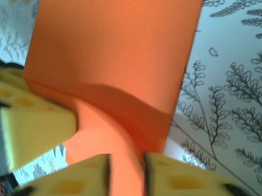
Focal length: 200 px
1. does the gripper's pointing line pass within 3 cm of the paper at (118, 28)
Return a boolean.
false
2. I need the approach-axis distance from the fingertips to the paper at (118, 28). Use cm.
3.8 cm
